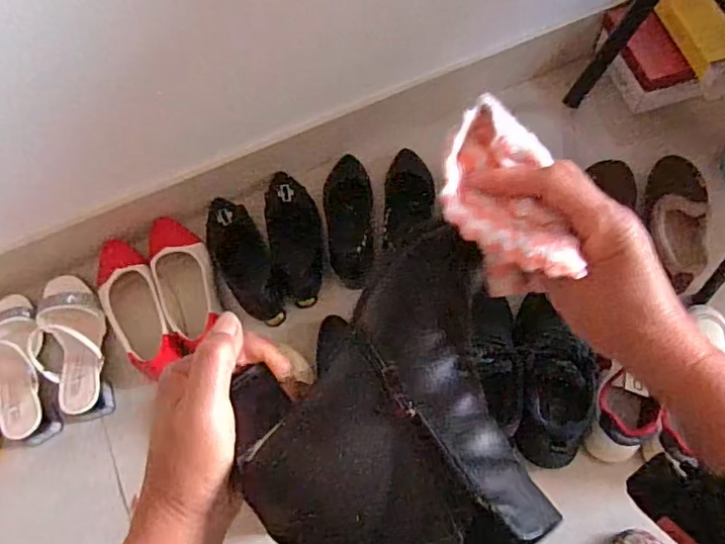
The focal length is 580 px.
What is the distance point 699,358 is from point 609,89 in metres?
0.88

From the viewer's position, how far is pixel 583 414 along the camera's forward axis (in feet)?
2.39

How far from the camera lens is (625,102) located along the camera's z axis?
1.00 m

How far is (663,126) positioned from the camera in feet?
3.20

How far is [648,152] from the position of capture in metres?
1.01

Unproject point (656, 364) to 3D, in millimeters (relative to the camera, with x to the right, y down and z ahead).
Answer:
(154, 48, 285)

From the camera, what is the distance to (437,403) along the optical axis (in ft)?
0.99

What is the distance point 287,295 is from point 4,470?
0.45 metres

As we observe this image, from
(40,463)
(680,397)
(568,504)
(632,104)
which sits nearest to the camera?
(680,397)

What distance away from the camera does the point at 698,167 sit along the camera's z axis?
95.1 centimetres

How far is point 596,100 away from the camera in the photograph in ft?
3.40

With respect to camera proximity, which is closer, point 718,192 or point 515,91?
point 718,192

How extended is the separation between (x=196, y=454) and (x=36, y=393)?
2.182ft

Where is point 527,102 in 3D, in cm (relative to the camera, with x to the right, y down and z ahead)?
(32.2, -33.0, 110.3)

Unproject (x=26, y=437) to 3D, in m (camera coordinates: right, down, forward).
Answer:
(-0.451, 0.225, 0.834)

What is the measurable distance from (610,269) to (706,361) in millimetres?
66

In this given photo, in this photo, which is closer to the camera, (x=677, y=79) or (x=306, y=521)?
(x=306, y=521)

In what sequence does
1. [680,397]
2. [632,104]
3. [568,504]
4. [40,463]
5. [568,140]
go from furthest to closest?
1. [568,140]
2. [632,104]
3. [40,463]
4. [568,504]
5. [680,397]

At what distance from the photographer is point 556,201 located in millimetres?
307

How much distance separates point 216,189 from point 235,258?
17.7 cm

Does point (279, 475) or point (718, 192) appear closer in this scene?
point (279, 475)

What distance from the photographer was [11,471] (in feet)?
2.76

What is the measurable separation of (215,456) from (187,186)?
2.676ft
